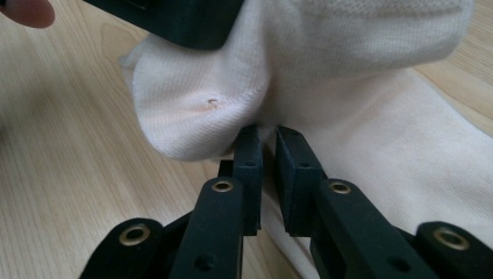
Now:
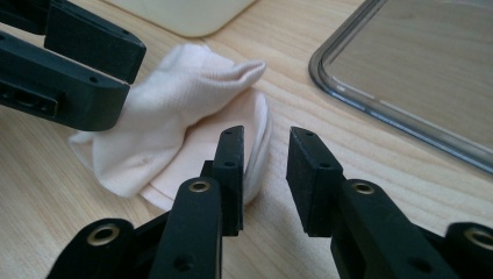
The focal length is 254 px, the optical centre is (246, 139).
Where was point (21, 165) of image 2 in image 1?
[137, 203]
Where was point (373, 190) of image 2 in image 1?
on the gripper
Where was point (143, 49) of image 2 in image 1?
moved
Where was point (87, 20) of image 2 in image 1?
moved
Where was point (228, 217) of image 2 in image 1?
on the gripper
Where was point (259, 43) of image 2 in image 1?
[468, 73]
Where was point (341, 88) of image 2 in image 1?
out of view
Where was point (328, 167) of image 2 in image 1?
on the gripper
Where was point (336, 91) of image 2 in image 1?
out of view
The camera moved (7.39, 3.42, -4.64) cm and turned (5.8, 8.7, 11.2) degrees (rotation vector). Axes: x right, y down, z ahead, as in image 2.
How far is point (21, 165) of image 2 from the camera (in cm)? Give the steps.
Match in image 1: (137, 203)
Lens distortion: small
Corrected for the turn = (137, 203) rotated by (-5.8, -8.7, -11.2) degrees = (102, 264)
Parallax in y = 264 - 165 = 99 px
Pixels from centre = 264 - 139 = 125 px
Depth = (focal length * move down - pixels from centre * move ahead) / parallax = (254 * 3.42 - 125 * (-4.64)) / 99 = (868.68 - (-580)) / 99 = 1448.68 / 99 = 14.6 cm
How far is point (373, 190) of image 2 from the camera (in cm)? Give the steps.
Match in image 1: it moves with the camera, so can't triangulate
Estimated depth ~ 6.7 cm
